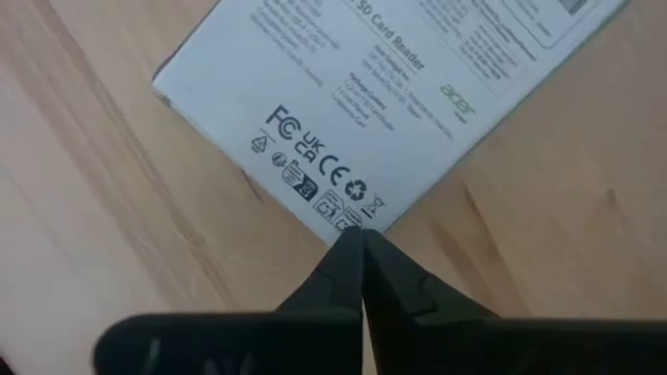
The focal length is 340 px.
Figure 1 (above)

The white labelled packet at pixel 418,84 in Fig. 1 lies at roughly 3.7 in from the camera.
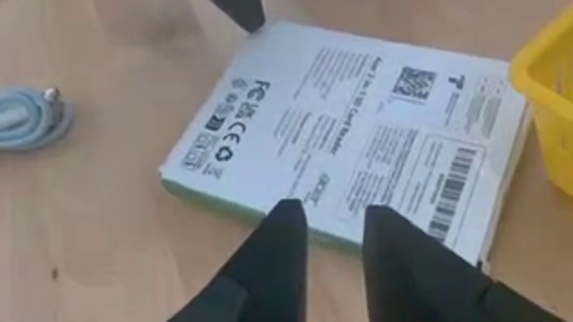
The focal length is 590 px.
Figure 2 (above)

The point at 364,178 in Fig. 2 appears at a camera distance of 7.9 in.
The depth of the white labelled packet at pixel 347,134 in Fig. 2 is 8.3 in.
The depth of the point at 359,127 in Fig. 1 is 3.8 in.
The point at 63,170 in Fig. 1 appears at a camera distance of 4.6 in.
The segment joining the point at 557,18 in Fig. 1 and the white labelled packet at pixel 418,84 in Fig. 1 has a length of 1.6 in.
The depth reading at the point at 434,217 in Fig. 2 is 7.4 in.
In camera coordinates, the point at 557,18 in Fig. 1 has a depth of 3.6 in.
